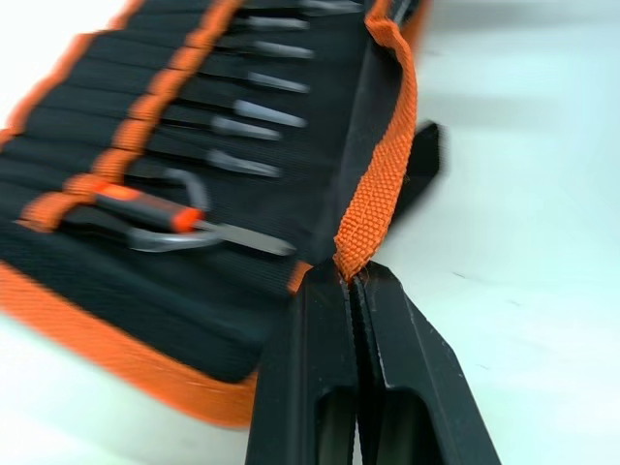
the spot at pixel (521, 260)–the spot at pixel (445, 273) distance (metres) ... 0.023
spatial distance the spot at pixel (422, 362) to the spot at pixel (512, 413) (metres) ... 0.048
depth at the spot at pixel (422, 362) (metres) ... 0.061
camera range to the spot at pixel (373, 197) (metres) ... 0.097
farthest of the spot at pixel (521, 260) and the spot at pixel (234, 78) ... spot at pixel (234, 78)
the spot at pixel (445, 273) camera range (metres) ... 0.111
the spot at pixel (496, 374) camera depth (metres) ... 0.095
the spot at pixel (512, 413) range from camera (metres) ... 0.090
